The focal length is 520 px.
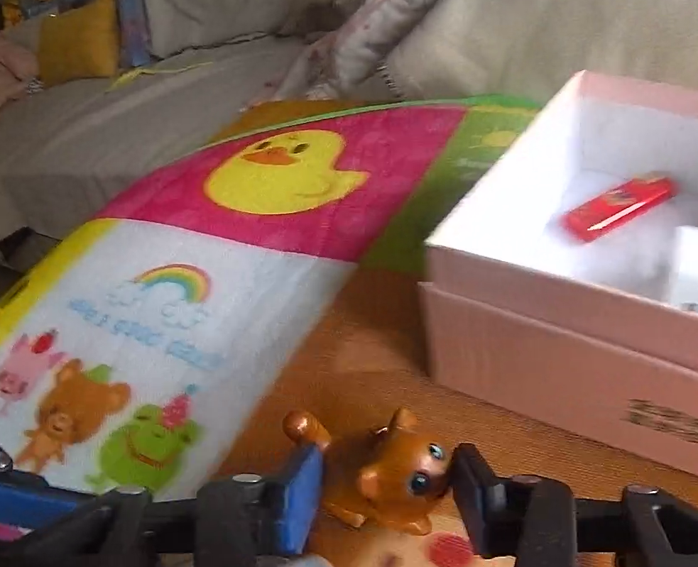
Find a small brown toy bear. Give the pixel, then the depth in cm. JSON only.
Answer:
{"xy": [388, 475], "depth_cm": 11.8}

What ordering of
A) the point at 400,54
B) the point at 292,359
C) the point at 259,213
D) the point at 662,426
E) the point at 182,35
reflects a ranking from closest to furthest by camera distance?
1. the point at 662,426
2. the point at 292,359
3. the point at 259,213
4. the point at 400,54
5. the point at 182,35

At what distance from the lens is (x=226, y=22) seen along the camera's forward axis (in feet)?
3.941

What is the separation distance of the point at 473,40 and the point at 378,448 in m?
0.375

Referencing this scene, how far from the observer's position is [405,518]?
0.117 meters

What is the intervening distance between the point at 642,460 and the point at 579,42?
332mm

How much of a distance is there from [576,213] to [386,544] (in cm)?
19.3

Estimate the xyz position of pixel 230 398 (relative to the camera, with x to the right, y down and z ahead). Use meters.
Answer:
(-0.051, 0.049, 0.221)

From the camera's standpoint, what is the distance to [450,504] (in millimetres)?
163

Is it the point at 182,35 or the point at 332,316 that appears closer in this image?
the point at 332,316

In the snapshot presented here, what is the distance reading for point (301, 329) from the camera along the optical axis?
9.64 inches

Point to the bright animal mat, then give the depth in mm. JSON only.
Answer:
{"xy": [150, 304], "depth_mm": 278}

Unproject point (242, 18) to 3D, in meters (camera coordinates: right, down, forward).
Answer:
(-0.267, -0.653, 1.172)

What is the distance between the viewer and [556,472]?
0.164 meters

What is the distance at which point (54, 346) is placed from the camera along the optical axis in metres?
0.267

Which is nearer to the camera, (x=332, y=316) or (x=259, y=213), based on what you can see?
(x=332, y=316)

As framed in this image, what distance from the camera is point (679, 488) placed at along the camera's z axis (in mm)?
146

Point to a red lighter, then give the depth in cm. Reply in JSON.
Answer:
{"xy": [618, 205], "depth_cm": 26.0}

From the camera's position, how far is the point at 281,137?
1.386ft

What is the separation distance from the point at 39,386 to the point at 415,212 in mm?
232
